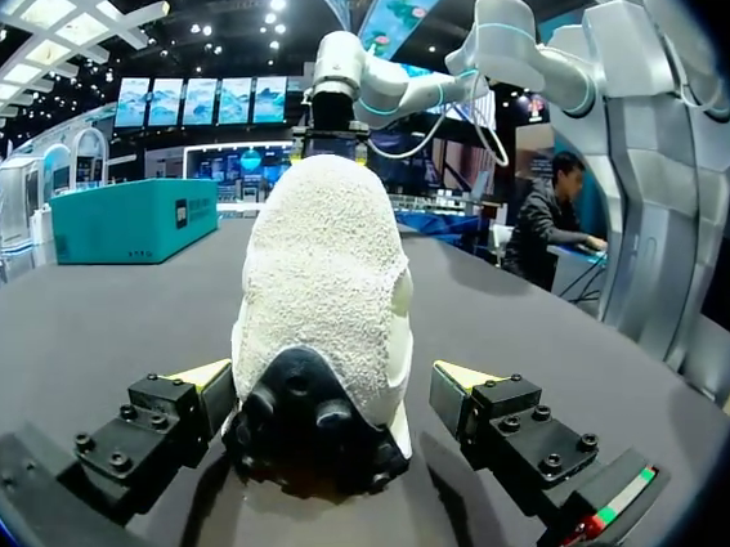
Guess how far the spot at (184, 103) is from the lens.
137.6 inches
So how far away from us is the spot at (368, 485) in this picture?
3.5 inches
Is the spot at (184, 72) farther from the camera than the spot at (564, 265), or is it the other way around?
The spot at (184, 72)
Please tell me the depth of the spot at (211, 343) as seen from the camera.
7.4 inches
